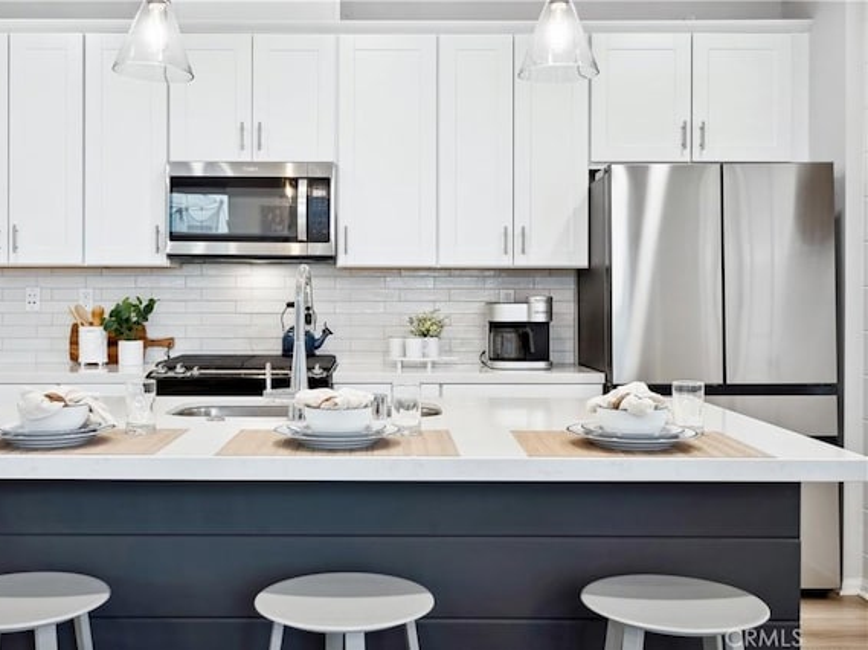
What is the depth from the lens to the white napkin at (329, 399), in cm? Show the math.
Opposite edges: (294, 398), (374, 398)
True size parallel to the image plane ≈ 17.9 cm
Size in the image = 374 − 294 = 80 px
Focal length ≈ 800 px
Distance = focal length × true size / size in the image = 800 × 17.9 / 80 = 179.0 cm
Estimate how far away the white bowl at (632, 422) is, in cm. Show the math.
Opposite edges: (594, 420), (668, 422)
True size parallel to the image plane ≈ 16.5 cm
Size in the image = √((668 − 594)² + (422 − 420)²) = 74 px
Distance = focal length × true size / size in the image = 800 × 16.5 / 74 = 178.4 cm
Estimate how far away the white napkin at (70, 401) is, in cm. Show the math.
Opposite edges: (17, 405), (108, 409)
True size parallel to the image plane ≈ 20.7 cm
Size in the image = √((108 − 17)² + (409 − 405)²) = 91 px
Distance = focal length × true size / size in the image = 800 × 20.7 / 91 = 182.0 cm
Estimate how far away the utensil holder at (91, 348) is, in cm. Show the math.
Opposite edges: (93, 325), (93, 364)
True size parallel to the image plane ≈ 18.6 cm
Size in the image = 364 − 325 = 39 px
Distance = focal length × true size / size in the image = 800 × 18.6 / 39 = 381.5 cm
